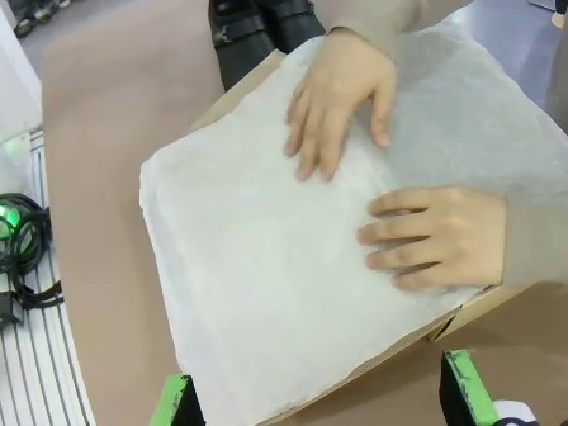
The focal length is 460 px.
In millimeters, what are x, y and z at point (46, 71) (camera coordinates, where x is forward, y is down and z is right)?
(813, -282, -477)

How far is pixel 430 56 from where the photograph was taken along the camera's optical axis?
0.49m

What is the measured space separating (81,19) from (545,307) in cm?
258.6

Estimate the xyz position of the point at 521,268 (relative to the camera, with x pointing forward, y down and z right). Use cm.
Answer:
(31.2, 4.1, 17.7)

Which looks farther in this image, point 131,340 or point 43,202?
point 43,202

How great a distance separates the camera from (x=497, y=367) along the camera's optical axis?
1.299 feet

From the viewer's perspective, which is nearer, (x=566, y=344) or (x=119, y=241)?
(x=566, y=344)

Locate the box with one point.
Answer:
[479,313]

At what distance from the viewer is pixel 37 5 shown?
7.545 ft

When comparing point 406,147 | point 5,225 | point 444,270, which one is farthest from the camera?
point 5,225

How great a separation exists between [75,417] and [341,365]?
35.8 centimetres

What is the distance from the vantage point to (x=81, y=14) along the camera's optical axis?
2279mm

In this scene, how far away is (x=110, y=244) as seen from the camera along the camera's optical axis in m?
0.57

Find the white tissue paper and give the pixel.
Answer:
(246, 273)

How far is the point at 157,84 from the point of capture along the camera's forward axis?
0.70 meters

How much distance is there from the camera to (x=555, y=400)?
1.195 ft

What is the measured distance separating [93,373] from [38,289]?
0.19 meters

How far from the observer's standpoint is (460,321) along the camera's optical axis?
40.7cm

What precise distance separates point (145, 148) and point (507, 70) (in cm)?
150.3
